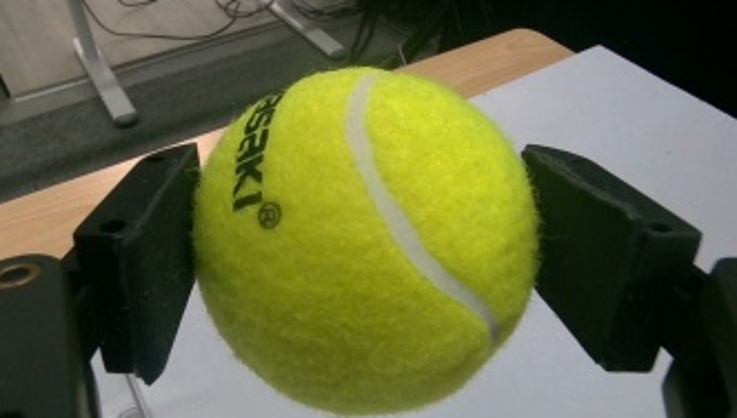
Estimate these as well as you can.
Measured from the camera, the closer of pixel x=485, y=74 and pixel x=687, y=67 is pixel x=485, y=74.
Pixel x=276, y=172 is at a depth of 2.6 in.
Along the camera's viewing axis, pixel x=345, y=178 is 2.5 in out.
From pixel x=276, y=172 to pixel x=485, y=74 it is 21.6 in.
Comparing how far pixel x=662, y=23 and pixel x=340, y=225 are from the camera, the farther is pixel x=662, y=23.
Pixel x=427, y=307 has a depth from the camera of 2.6 in.
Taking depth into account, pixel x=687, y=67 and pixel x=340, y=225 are 54.5 in apart.
